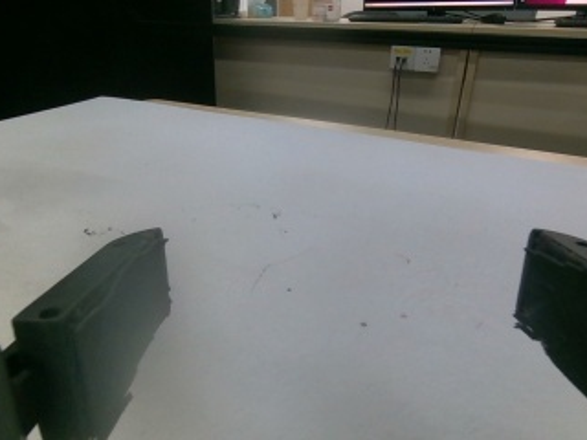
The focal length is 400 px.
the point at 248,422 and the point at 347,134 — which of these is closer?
the point at 248,422

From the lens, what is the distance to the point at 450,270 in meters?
0.24

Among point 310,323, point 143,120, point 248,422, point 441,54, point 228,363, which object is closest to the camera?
point 248,422

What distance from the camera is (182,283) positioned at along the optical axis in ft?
0.76

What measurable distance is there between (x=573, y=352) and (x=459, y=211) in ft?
0.80

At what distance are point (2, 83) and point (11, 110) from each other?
5.5 centimetres

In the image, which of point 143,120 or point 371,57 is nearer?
point 143,120

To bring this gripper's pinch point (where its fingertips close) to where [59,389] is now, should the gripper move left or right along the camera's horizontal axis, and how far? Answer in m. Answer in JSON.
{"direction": "left", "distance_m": 0.047}

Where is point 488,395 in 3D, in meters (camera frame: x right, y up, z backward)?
(0.081, -0.072, -0.161)

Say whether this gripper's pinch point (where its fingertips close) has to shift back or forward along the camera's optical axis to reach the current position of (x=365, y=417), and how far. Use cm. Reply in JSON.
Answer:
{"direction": "forward", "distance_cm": 4.2}

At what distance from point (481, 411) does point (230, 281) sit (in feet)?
0.46

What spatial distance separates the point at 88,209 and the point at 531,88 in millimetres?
1413

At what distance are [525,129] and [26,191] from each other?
4.755ft

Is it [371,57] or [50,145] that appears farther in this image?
[371,57]

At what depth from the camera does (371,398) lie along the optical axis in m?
0.16

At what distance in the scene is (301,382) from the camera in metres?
0.17

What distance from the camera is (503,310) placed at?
0.20 metres

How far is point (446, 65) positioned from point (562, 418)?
1.42 m

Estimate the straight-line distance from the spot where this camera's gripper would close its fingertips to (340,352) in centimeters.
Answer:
9.0

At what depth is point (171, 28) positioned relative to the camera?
1.23 meters

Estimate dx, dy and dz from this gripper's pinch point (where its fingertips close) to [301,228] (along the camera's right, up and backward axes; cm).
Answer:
(-0.6, 0.1, -17.0)

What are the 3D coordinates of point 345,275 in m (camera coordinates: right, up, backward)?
(0.031, -0.033, -0.233)

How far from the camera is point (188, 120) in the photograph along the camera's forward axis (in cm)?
53.2

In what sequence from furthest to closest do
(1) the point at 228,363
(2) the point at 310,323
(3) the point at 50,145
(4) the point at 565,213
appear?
(3) the point at 50,145 > (4) the point at 565,213 > (2) the point at 310,323 > (1) the point at 228,363

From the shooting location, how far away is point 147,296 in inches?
3.12

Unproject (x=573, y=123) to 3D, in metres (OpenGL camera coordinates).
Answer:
(0.911, 0.314, -1.261)

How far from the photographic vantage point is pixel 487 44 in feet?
4.21
